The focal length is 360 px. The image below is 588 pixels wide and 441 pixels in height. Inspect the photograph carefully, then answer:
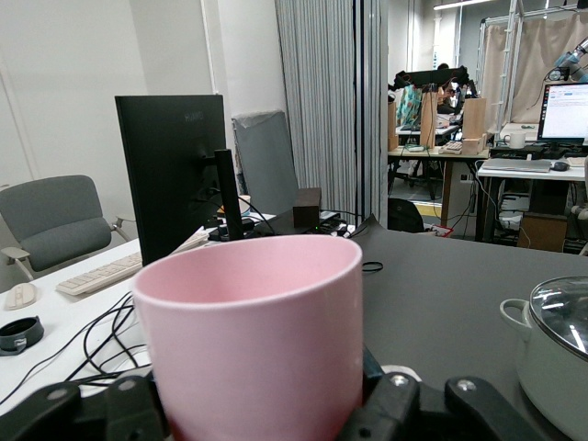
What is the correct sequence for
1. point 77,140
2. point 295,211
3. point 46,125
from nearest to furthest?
1. point 295,211
2. point 46,125
3. point 77,140

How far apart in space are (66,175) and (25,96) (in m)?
0.44

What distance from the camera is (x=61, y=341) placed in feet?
2.41

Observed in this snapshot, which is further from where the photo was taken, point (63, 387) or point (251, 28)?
point (251, 28)

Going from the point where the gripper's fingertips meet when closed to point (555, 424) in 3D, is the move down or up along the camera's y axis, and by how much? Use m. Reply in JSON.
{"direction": "down", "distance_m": 0.197}

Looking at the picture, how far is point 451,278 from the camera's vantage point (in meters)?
0.85

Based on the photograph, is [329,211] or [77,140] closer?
[329,211]

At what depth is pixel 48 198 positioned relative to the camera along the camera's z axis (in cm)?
182.3

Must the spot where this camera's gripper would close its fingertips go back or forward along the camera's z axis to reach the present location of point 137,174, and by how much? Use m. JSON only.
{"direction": "forward", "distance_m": 0.476}

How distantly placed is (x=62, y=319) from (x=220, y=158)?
524mm

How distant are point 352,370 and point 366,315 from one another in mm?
663

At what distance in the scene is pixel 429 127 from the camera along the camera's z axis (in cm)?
258.4

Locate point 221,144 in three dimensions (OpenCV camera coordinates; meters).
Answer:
(-0.218, -0.231, 1.033)

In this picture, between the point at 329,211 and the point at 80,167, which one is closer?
the point at 329,211

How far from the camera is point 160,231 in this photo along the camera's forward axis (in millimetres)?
727

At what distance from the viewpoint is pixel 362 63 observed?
3.358ft

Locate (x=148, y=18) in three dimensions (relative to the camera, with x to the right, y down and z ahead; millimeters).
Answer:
(-937, -1296, 2224)

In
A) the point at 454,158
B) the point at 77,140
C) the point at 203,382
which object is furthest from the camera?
the point at 454,158

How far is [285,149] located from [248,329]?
2587 mm

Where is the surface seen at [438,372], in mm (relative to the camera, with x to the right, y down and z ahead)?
(230, 241, 575)

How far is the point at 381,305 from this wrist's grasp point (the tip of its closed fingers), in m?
0.64

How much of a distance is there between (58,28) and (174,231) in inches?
74.32

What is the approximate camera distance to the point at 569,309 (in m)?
0.47

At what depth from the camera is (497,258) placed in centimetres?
93.6

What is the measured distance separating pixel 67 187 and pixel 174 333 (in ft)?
7.18

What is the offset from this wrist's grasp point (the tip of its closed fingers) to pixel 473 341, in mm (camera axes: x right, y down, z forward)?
(330, 149, 475)

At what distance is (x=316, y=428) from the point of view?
96 millimetres
